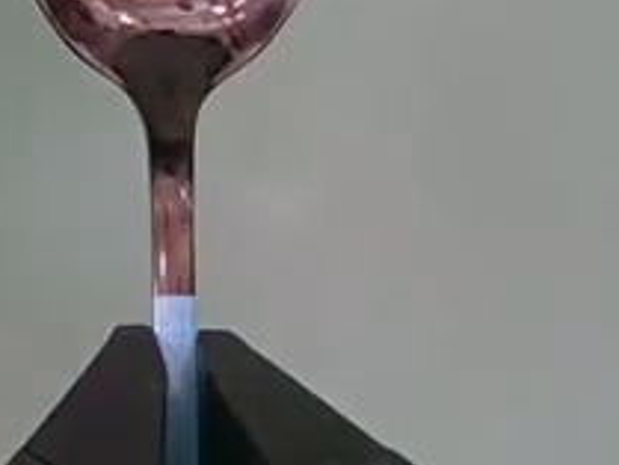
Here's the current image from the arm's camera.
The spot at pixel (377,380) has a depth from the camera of 22.6 cm.
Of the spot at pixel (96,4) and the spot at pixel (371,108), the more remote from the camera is the spot at pixel (371,108).
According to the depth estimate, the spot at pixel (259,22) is 10.3 cm from the camera.
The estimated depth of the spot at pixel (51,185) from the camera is 19.7 cm.
